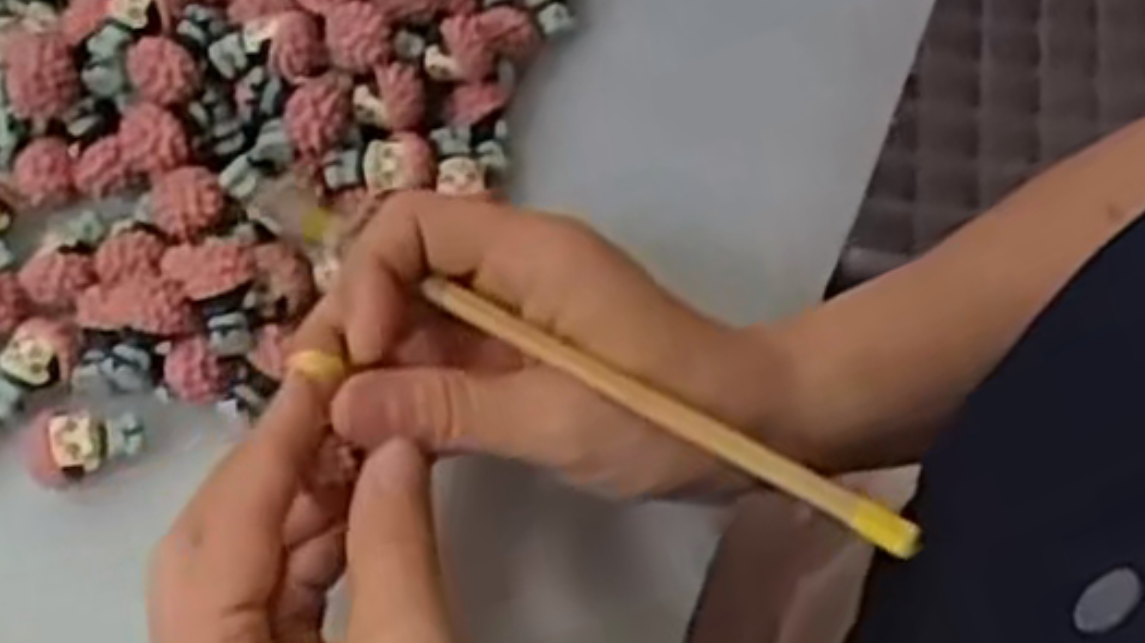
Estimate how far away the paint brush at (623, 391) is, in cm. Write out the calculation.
Edges: (249, 191), (910, 556)
True size across the view ~ 17.7 cm
Size in pixels = sqrt((910 - 249)**2 + (556 - 191)**2) = 755 px
Focal length ~ 1570 px
Depth = focal length * true size / size in pixels = 1570 * 17.7 / 755 = 36.8 cm
